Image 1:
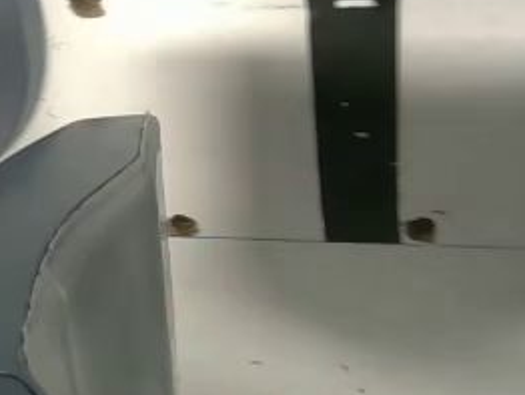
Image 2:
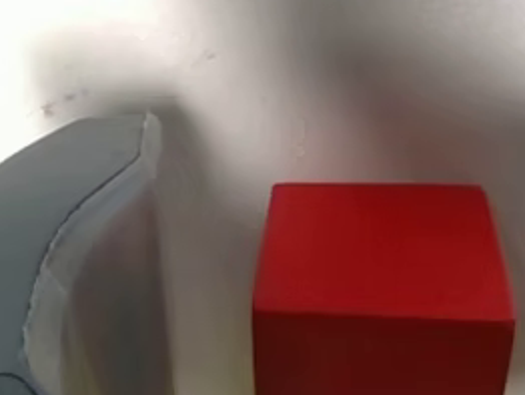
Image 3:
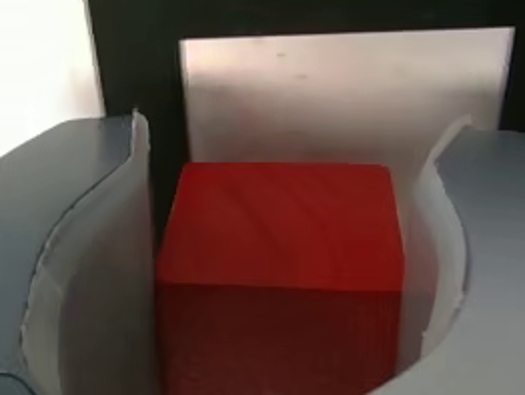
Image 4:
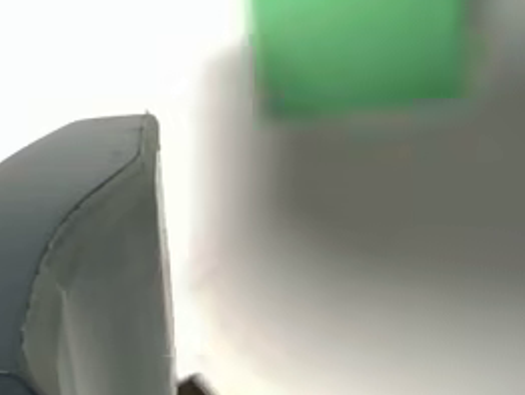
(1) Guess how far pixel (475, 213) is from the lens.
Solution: Roughly 214 mm.
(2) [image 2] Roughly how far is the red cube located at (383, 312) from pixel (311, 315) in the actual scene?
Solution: Roughly 11 mm.
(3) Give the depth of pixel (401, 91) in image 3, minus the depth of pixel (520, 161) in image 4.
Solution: -49 mm.
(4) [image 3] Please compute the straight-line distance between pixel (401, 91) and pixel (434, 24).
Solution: Roughly 14 mm.
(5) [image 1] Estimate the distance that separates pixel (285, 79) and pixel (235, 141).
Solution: Roughly 22 mm.
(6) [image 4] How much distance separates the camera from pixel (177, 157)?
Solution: Roughly 212 mm.
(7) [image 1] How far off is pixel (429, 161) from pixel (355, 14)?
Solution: Roughly 43 mm.
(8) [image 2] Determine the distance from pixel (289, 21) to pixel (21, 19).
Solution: Roughly 50 mm.
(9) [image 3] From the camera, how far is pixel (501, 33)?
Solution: Roughly 150 mm.
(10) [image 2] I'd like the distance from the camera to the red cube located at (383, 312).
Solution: Roughly 124 mm.
